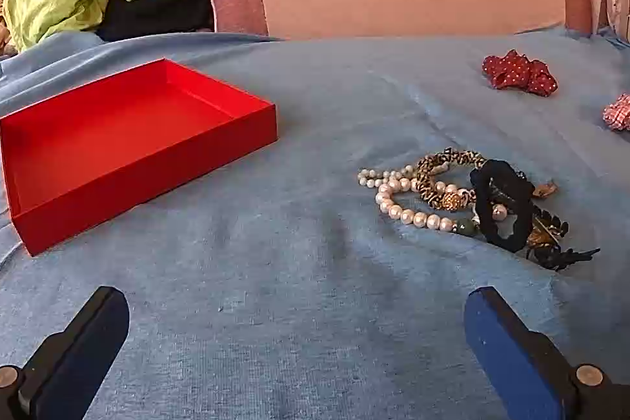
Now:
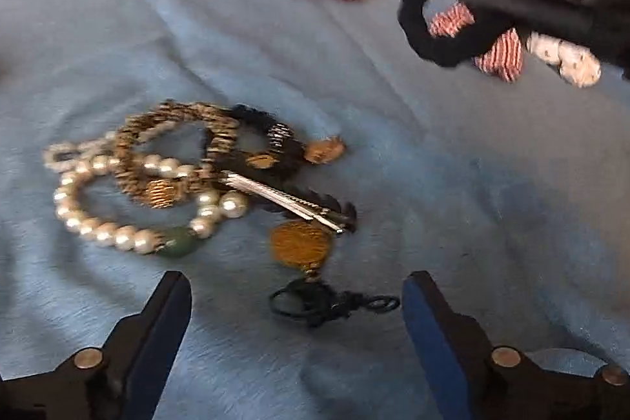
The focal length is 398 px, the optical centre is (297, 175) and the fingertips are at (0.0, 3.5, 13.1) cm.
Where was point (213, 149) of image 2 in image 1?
[483, 180]
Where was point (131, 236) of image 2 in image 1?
[436, 221]
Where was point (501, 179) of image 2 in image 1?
out of view
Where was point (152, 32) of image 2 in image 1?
[411, 110]
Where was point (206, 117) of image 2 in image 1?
[475, 161]
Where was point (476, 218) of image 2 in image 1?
out of view
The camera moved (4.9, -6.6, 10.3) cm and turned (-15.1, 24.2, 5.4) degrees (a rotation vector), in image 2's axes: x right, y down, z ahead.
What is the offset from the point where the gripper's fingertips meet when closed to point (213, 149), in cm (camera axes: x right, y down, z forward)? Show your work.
In image 1: (483, 180)
Lens distortion: too large to triangulate
Depth ≈ 17.7 cm
Right of the camera = (x − centre x) × depth / focal length = (213 − 297) × 17.7 / 398 = -3.7 cm
Down from the camera = (y − centre y) × depth / focal length = (149 − 175) × 17.7 / 398 = -1.2 cm
Offset = (right, down, depth) − fingertips = (-3.7, -1.2, 17.7) − (0.0, 3.5, 13.1) = (-3.7, -4.7, 4.6) cm
If I closed now, would that point be between the fingertips? no
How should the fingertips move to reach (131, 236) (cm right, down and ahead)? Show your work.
In image 1: (436, 221)
Lens distortion: too large to triangulate
Depth ≈ 15.0 cm
Right of the camera ≈ -6.8 cm
Down from the camera ≈ 2.5 cm
Offset = (right, down, depth) − fingertips = (-6.8, 2.5, 15.0) − (0.0, 3.5, 13.1) = (-6.8, -1.0, 1.9) cm
If I closed now, would that point be between the fingertips? no
